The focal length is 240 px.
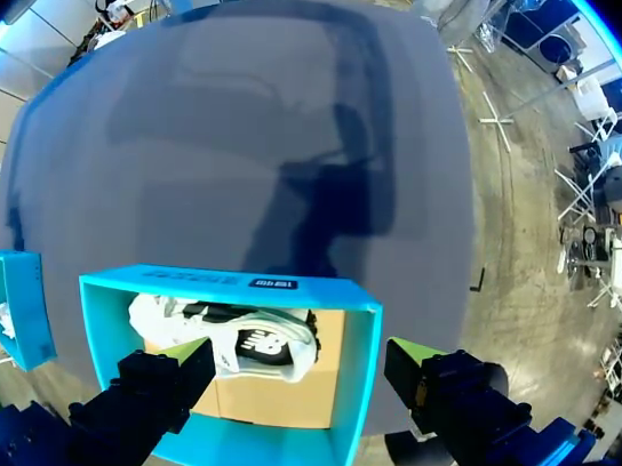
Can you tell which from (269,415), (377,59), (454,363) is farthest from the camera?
(377,59)

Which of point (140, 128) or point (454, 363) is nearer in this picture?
point (454, 363)

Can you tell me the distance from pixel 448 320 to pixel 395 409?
7.88 inches

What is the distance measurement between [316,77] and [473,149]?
135.7cm

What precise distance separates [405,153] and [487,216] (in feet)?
4.160

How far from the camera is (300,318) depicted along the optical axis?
0.304 meters

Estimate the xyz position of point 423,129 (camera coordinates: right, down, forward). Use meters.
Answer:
(0.202, -0.188, 0.372)

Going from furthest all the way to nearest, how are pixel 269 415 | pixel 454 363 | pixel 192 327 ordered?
1. pixel 269 415
2. pixel 192 327
3. pixel 454 363

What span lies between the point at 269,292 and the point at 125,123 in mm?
455

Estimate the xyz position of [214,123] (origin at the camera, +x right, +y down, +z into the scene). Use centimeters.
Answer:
(-15.9, -18.7, 35.5)

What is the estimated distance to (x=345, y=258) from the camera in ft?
1.176

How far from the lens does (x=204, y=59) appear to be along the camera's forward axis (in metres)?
0.356

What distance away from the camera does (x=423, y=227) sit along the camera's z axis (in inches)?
14.41

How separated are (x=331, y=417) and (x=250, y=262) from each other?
0.317 meters

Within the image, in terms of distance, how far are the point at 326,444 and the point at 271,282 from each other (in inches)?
12.30

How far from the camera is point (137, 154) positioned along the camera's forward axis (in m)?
0.347

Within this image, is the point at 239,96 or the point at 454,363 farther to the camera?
the point at 239,96

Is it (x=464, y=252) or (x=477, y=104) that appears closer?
(x=464, y=252)

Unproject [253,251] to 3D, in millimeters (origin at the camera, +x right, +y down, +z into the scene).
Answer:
(-86, 28, 352)

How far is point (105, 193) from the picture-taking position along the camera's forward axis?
0.341m

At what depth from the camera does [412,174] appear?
0.368 m

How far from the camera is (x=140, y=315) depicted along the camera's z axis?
26.7 centimetres

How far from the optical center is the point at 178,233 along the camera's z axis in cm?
34.7
